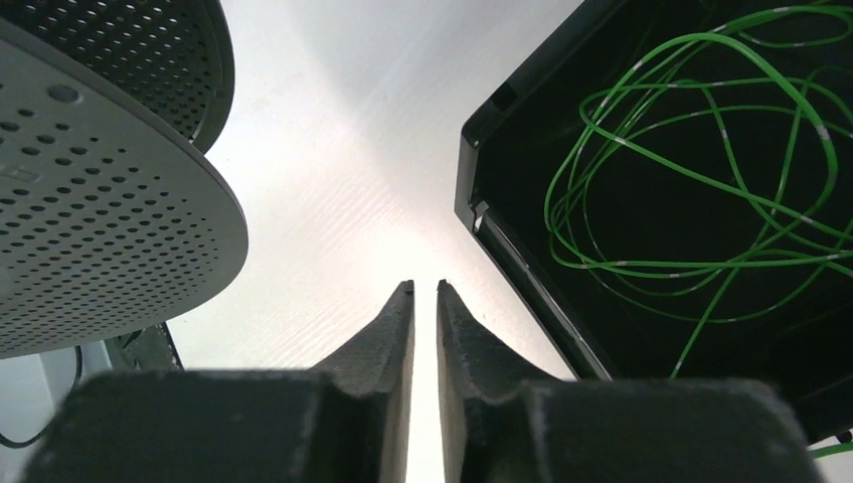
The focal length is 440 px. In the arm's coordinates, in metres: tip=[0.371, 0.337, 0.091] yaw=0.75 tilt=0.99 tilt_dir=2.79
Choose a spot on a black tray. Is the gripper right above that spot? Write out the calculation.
Black tray: pixel (614, 339)
Going straight down, the gripper lands at: (512, 270)
Offset right in the picture ~ 0.049 m
Offset up in the picture ~ -0.025 m
Picture right, in the arm's axes = (cos(yaw), sin(yaw)) = (cos(0.75), sin(0.75)) = (0.732, 0.682)
Picture up, in the arm's axes = (-sin(yaw), cos(yaw)) = (-0.682, 0.732)
Move = offset right * picture right + offset up * picture up = 0.049 * (0.732, 0.682) + (-0.025) * (-0.682, 0.732) = (0.053, 0.015) m
Target = tip + move = (0.371, 0.337) + (0.053, 0.015) = (0.424, 0.352) m
Length of the move = sqrt(0.053**2 + 0.015**2) = 0.055 m
Lined up (within 0.02 m)? 0.055 >= 0.02, so no
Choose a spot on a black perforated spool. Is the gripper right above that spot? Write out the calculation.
Black perforated spool: pixel (152, 42)
Going straight down, the gripper lands at: (512, 270)
Offset right in the picture ~ -0.056 m
Offset up in the picture ~ 0.075 m
Picture right, in the arm's axes = (cos(yaw), sin(yaw)) = (cos(0.75), sin(0.75)) = (0.732, 0.682)
Picture up, in the arm's axes = (-sin(yaw), cos(yaw)) = (-0.682, 0.732)
Move = offset right * picture right + offset up * picture up = -0.056 * (0.732, 0.682) + 0.075 * (-0.682, 0.732) = (-0.092, 0.017) m
Target = tip + move = (0.371, 0.337) + (-0.092, 0.017) = (0.279, 0.354) m
Length of the move = sqrt((-0.092)**2 + 0.017**2) = 0.094 m
Lined up (within 0.02 m)? 0.094 >= 0.02, so no
